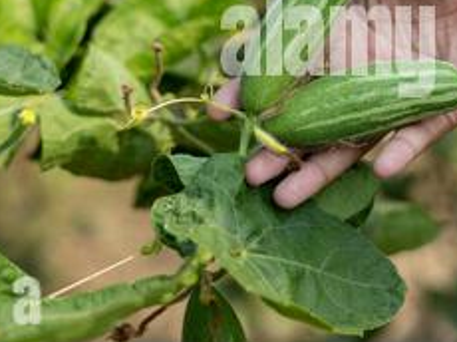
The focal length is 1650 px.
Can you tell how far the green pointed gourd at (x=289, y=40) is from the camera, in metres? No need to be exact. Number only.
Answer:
0.73
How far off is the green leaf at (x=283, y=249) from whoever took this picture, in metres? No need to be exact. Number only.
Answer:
0.70
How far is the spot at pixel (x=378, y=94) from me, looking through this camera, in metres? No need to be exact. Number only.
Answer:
0.72
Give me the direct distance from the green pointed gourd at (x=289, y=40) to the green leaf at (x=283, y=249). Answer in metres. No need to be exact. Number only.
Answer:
0.09
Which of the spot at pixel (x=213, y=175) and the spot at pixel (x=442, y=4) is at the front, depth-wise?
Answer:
spot at pixel (x=213, y=175)
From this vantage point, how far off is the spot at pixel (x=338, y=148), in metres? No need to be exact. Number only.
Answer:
0.75
